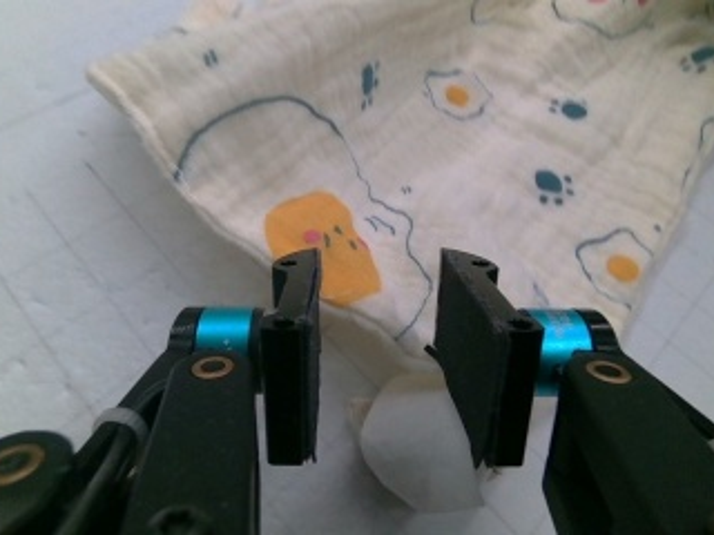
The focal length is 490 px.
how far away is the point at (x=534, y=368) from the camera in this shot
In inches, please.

Depth: 3 inches.

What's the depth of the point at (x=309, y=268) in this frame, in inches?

About 4 inches.

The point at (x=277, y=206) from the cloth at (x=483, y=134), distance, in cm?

Approximately 9 centimeters.

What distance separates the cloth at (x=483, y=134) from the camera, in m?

0.19 meters or so.

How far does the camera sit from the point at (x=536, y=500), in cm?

The camera is 12 centimeters from the point at (x=536, y=500).

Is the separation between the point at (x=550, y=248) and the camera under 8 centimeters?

no

